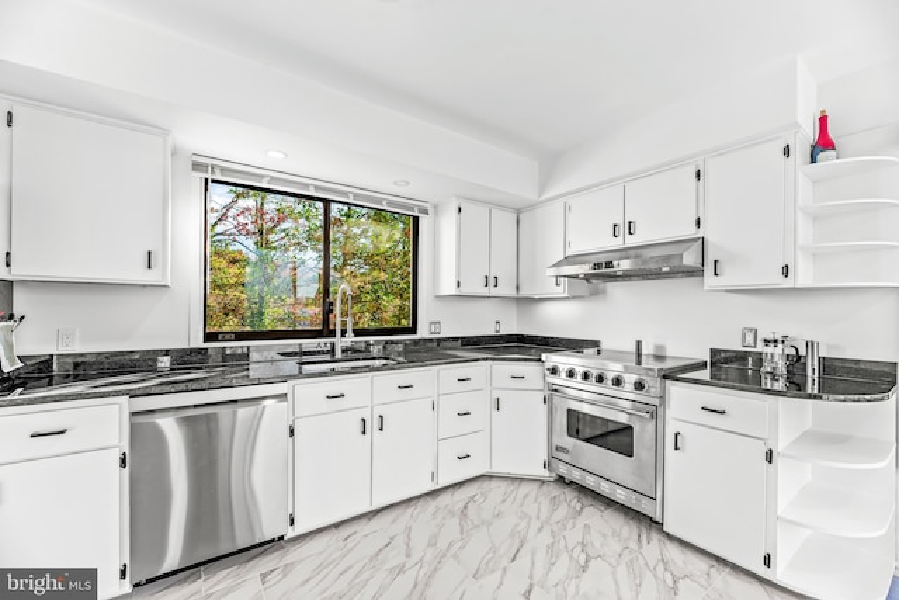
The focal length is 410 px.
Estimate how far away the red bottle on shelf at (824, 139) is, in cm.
220.7
